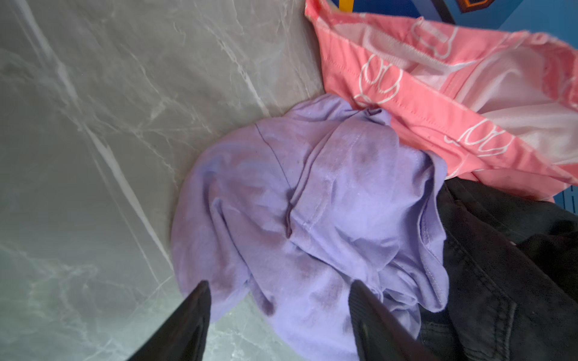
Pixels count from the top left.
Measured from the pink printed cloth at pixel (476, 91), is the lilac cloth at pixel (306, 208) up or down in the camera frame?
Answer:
down
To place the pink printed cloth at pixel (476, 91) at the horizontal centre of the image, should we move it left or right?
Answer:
left
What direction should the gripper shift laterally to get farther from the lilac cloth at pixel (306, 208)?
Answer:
left
